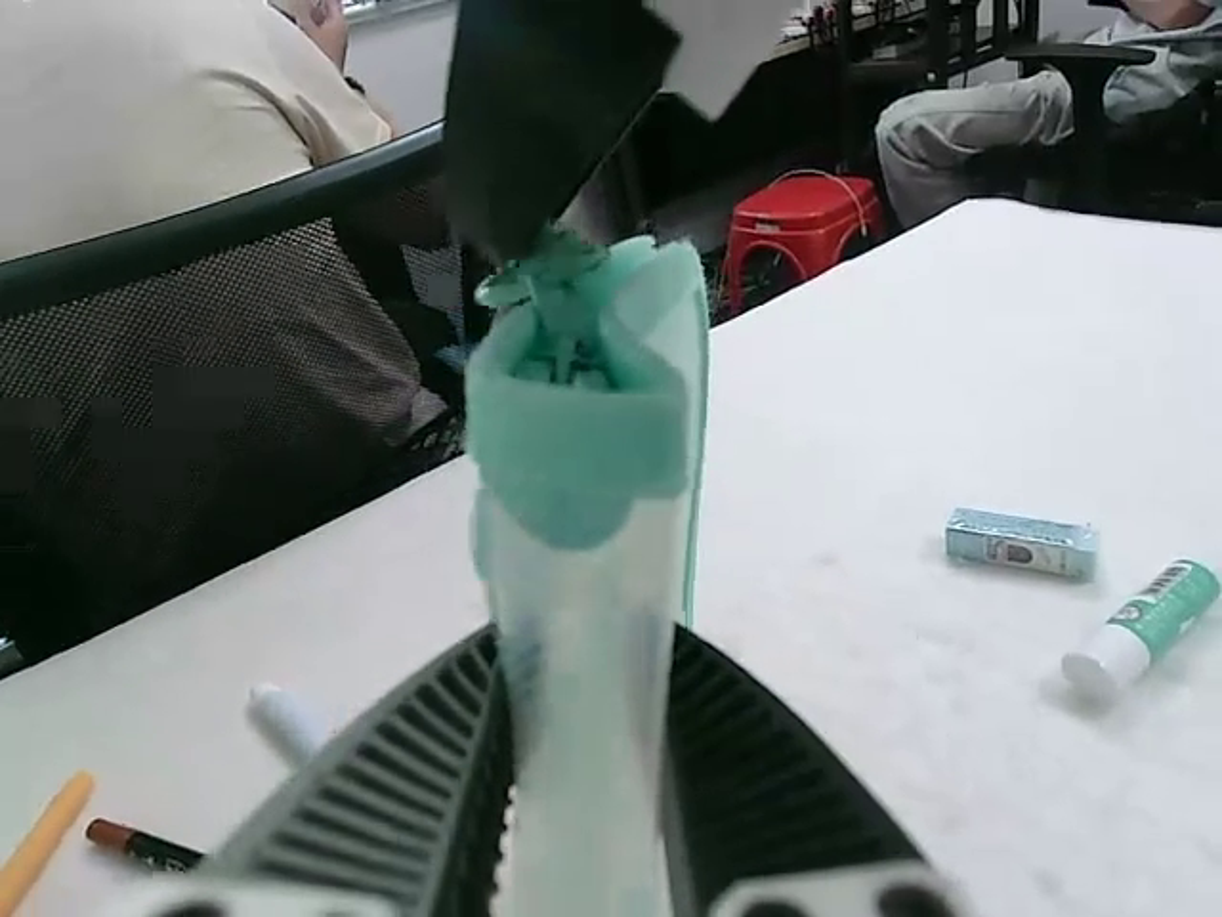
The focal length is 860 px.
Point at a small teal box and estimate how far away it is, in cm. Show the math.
Location: (1058, 549)
Edges: (1017, 566), (1024, 519)
Size in the image = sqrt((1024 - 1017)**2 + (566 - 519)**2) = 48 px
Real size ~ 2.0 cm
Distance = focal length * real size / size in the image = 860 * 2.0 / 48 = 35.8 cm
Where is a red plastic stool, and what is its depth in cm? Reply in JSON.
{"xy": [799, 224], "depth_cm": 198.5}
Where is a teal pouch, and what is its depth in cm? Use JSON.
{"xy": [583, 686], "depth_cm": 11.2}
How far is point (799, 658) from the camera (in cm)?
33.4
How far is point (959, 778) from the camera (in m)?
0.279
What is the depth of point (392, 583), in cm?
44.6
